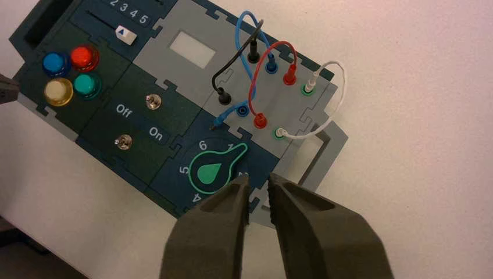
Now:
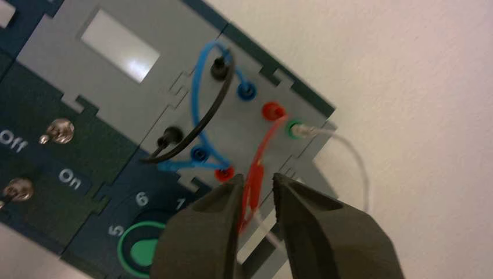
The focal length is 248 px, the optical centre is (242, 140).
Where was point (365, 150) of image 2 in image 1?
[375, 128]
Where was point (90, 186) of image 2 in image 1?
[169, 138]
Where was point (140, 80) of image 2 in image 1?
[203, 67]
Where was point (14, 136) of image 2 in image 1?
[125, 107]
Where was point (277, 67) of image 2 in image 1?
[290, 52]
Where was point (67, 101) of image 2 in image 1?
[158, 84]
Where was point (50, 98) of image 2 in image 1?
[149, 83]
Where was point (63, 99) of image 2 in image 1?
[156, 83]
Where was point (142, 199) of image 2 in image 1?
[203, 145]
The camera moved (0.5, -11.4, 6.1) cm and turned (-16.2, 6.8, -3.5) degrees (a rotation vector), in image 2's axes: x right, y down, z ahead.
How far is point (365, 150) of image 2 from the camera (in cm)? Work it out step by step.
In image 1: (375, 128)
Lens distortion: small
Corrected for the turn = (375, 128) rotated by (16.2, -6.8, 3.5) degrees = (347, 65)
Disparity in y = 65 - 150 = -85 px
Pixels from centre = 65 - 140 = -75 px
Depth = (focal length × move down - pixels from centre × move ahead) / disparity = (248 × (-11.4) - (-75) × 6.1) / (-85) = (-2827.2 - (-457.5)) / (-85) = -2369.7 / (-85) = 27.9 cm
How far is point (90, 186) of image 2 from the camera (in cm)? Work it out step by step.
In image 1: (169, 138)
Lens distortion: small
Corrected for the turn = (169, 138) rotated by (16.2, -6.8, 3.5) degrees = (134, 58)
Disparity in y = 58 - 186 = -128 px
Pixels from centre = 58 - 140 = -82 px
Depth = (focal length × move down - pixels from centre × move ahead) / disparity = (248 × (-11.4) - (-82) × 6.1) / (-128) = (-2827.2 - (-500.2)) / (-128) = -2327 / (-128) = 18.2 cm
